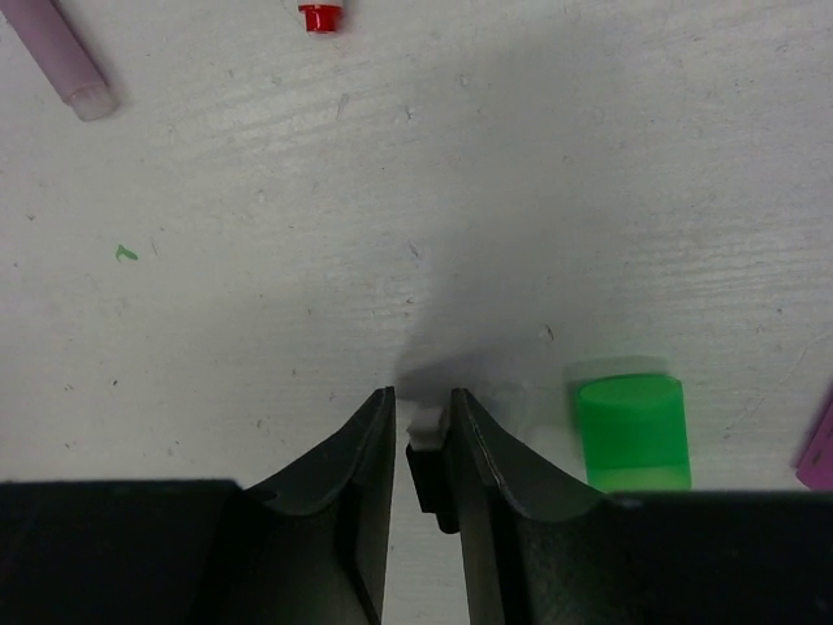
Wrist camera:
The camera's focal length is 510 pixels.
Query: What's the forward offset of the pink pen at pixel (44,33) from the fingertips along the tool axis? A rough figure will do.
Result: about 5 cm
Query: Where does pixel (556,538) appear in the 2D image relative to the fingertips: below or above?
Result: below
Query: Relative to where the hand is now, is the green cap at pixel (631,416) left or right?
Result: right
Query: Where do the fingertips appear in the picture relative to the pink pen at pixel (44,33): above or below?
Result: below
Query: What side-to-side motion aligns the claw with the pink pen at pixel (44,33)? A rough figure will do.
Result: left by 9 cm
